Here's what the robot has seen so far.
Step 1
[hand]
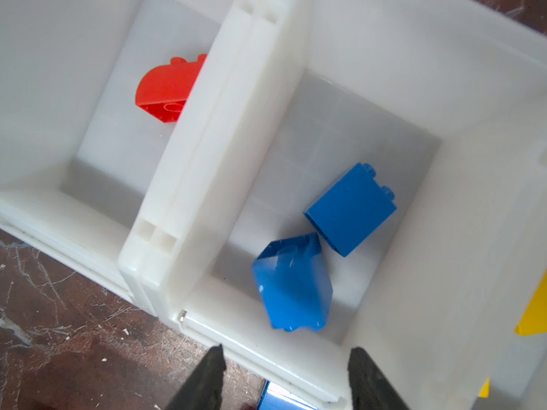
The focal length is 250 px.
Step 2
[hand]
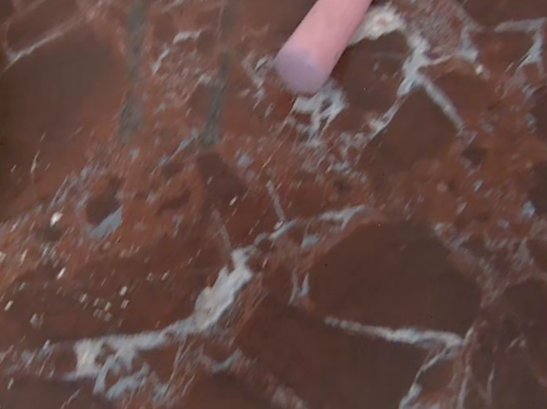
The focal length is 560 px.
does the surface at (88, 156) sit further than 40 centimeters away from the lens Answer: No.
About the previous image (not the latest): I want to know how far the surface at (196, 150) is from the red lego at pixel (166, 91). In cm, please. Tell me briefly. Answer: ~6.9 centimeters
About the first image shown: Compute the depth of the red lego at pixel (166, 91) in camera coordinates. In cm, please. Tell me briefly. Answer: About 14.5 centimeters.
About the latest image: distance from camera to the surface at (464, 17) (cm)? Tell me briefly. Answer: 30.1 centimeters.
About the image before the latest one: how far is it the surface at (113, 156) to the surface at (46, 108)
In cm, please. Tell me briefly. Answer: Roughly 4.0 centimeters in a straight line.
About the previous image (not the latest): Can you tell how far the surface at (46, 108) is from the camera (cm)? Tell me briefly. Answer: 15.4 centimeters from the camera.
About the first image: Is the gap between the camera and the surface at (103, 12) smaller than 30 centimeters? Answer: Yes.
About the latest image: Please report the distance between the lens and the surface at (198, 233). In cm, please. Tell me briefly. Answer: Looks like 26.0 centimeters.
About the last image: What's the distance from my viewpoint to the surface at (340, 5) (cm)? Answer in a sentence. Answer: The camera is 26.7 centimeters from the surface at (340, 5).
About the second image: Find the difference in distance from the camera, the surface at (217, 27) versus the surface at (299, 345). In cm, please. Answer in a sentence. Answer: The surface at (217, 27) is 4.5 centimeters farther back.
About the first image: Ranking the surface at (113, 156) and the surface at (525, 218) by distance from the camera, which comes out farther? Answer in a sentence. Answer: It would be the surface at (113, 156).
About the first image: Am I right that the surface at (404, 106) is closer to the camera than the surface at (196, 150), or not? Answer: No.
